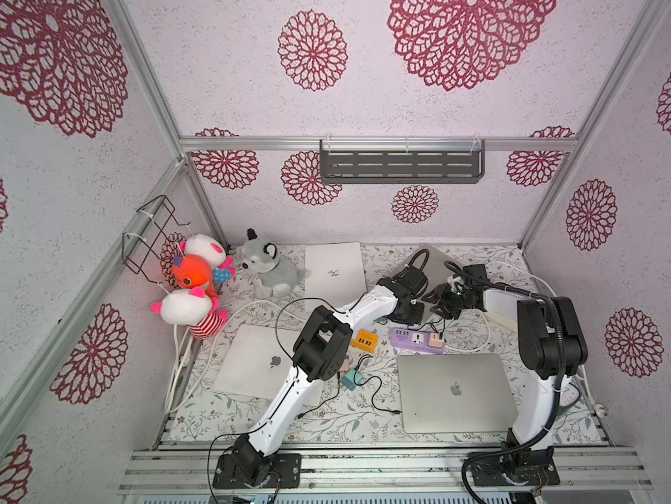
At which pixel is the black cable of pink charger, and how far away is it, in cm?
(338, 376), 89.4 cm
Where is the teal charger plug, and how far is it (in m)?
(352, 379), 0.866 m
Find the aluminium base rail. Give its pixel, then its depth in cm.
(146, 470), 77.0 cm
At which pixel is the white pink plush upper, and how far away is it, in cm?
(205, 247), 95.6 cm
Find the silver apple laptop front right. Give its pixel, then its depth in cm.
(440, 393), 86.5 cm
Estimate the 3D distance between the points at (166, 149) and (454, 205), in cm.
93.8
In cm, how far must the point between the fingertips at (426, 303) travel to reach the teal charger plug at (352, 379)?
34.6
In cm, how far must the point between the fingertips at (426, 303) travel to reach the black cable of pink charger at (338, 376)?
36.4
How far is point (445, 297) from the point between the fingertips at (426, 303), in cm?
10.7
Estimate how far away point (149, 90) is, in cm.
80.8
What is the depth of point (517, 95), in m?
0.859
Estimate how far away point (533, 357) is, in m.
0.560
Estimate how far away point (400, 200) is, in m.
1.133
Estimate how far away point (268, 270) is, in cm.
98.1
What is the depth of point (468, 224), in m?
1.218
